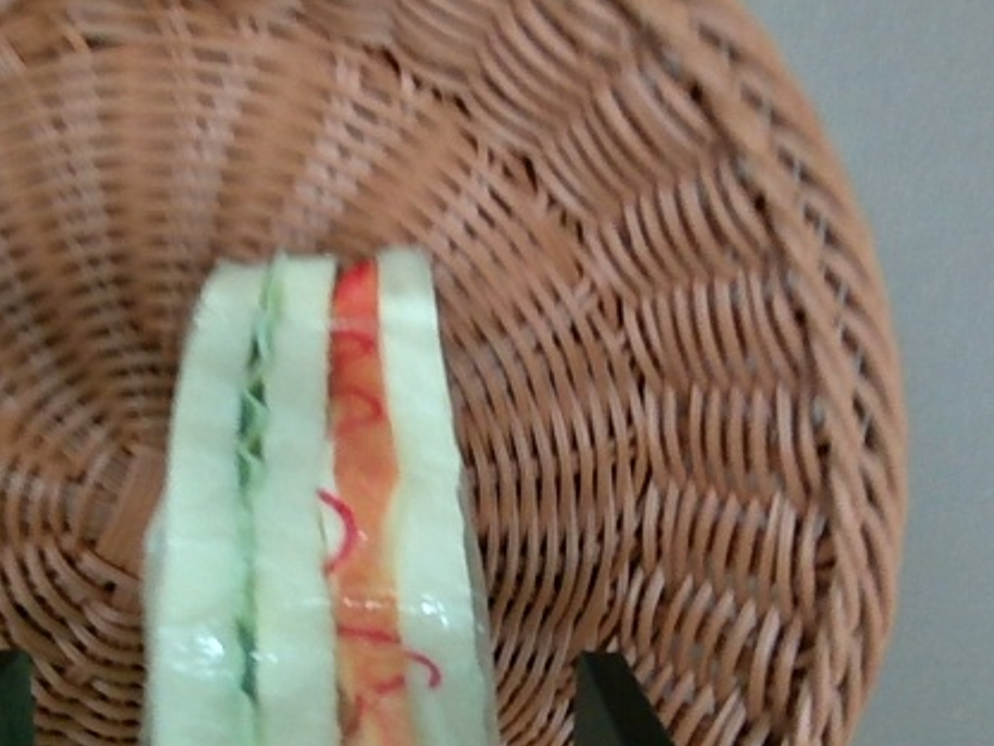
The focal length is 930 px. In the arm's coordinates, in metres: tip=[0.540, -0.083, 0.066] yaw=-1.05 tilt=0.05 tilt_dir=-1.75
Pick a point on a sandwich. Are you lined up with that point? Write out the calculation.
Sandwich: at (321, 622)
Where the gripper would land: (310, 668)
Gap right in the picture ≈ 0.002 m
Gap up in the picture ≈ 0.018 m
Picture right, in the arm's axes = (cos(yaw), sin(yaw)) = (cos(-1.05), sin(-1.05)) = (0.498, -0.867)
Picture up, in the arm's axes = (-sin(yaw), cos(yaw)) = (0.867, 0.498)
Move = gap right · picture right + gap up · picture up = 0.002 · (0.498, -0.867) + 0.018 · (0.867, 0.498) = (0.017, 0.007) m
Target = tip + move = (0.540, -0.083) + (0.017, 0.007) = (0.557, -0.076) m
Distance to move = √(0.017² + 0.007²) = 0.018 m
Lined up (within 0.02 m)? 0.018 < 0.02, so yes
